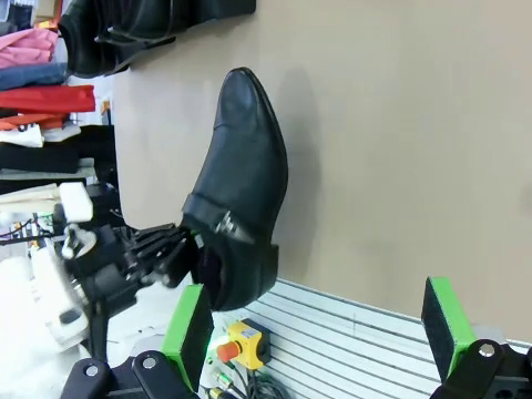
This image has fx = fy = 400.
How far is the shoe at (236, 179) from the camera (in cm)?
44.0
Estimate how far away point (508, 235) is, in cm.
32.1
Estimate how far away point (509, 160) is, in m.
0.32
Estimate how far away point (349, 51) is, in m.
0.42
